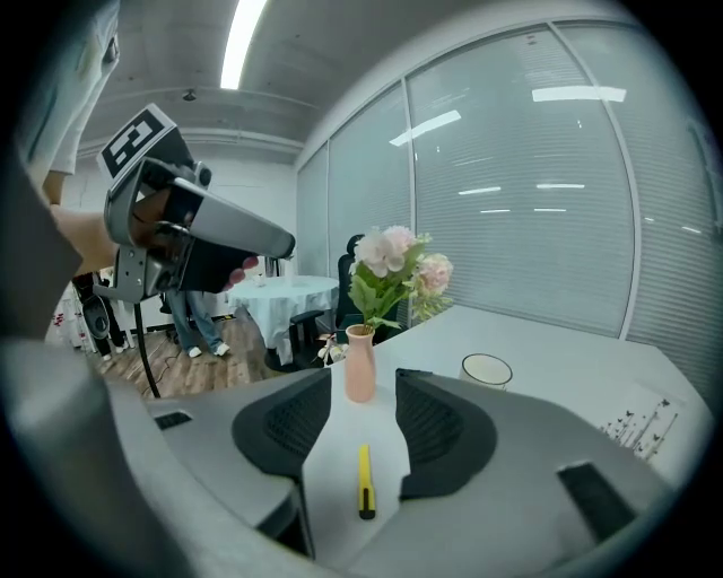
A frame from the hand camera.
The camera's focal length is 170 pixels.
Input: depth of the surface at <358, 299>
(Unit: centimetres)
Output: Depth: 23.8 centimetres.
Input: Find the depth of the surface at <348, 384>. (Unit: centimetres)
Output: Roughly 26.8 centimetres from the viewpoint.
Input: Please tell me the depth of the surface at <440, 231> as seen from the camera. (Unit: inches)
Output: The surface at <440, 231> sits about 33.8 inches away.
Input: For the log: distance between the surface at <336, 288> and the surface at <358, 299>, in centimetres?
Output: About 113.8 centimetres.
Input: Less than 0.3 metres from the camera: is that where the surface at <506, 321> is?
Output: no
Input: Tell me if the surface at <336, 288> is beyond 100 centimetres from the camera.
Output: yes
